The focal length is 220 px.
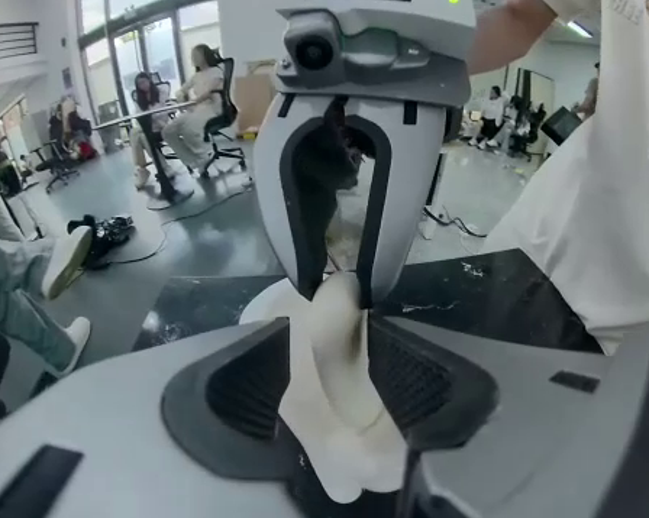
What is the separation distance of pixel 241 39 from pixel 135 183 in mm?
2897

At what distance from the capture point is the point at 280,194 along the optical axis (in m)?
0.120

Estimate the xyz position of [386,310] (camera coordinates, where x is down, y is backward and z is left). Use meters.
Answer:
(0.055, -0.230, -0.064)

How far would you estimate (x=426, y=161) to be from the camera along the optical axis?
0.100 meters

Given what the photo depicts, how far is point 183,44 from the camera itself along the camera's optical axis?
93.48 inches

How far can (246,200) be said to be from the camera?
5.110 ft

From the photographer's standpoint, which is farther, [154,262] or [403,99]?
[154,262]

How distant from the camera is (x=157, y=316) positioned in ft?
0.727

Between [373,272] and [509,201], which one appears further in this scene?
[509,201]

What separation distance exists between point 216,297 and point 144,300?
1005mm

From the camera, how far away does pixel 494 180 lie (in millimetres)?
2231

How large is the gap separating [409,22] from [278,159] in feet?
0.361

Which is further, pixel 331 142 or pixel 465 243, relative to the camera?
pixel 465 243

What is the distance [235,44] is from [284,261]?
4.391 m

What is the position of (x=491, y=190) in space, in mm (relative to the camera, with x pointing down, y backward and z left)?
(-702, -2051, -1919)

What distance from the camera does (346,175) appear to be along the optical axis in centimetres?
14.8

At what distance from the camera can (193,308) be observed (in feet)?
0.765

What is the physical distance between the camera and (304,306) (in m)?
0.157

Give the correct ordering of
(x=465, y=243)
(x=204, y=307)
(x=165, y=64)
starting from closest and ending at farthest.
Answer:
(x=204, y=307) < (x=465, y=243) < (x=165, y=64)

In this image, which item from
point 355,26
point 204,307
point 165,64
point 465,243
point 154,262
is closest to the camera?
point 355,26

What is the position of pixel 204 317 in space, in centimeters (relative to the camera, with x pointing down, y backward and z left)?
(6.8, -22.6, 12.9)

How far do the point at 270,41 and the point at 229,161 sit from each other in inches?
95.37
